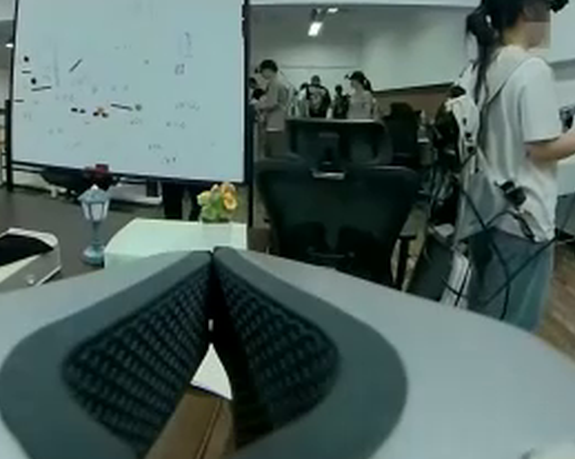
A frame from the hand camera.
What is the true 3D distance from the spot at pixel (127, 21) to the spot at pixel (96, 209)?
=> approx. 0.88 m
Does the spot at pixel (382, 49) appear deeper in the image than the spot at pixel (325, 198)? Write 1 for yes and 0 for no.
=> 1
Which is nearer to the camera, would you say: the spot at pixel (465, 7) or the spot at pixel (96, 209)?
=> the spot at pixel (96, 209)
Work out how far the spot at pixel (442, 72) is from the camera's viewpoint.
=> approx. 3.83 m
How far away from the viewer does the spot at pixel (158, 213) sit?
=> approx. 3.11 m
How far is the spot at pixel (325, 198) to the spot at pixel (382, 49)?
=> approx. 4.55 m
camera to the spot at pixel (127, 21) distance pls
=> approx. 1.06 m
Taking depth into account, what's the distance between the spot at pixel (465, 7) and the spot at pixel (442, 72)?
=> approx. 1.12 m
